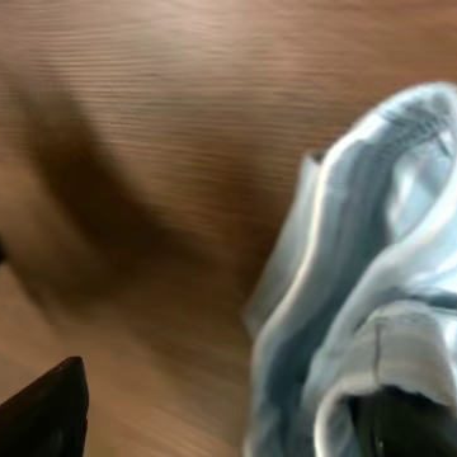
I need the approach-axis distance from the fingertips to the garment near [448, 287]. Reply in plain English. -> Around 32 mm forward.
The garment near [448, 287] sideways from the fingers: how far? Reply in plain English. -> Roughly 65 mm to the right.
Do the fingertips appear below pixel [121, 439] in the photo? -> No.
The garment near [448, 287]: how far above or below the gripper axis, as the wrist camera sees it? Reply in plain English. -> 4 mm up in the wrist view.
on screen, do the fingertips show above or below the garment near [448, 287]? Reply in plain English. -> In the image, the fingertips are below the garment near [448, 287].
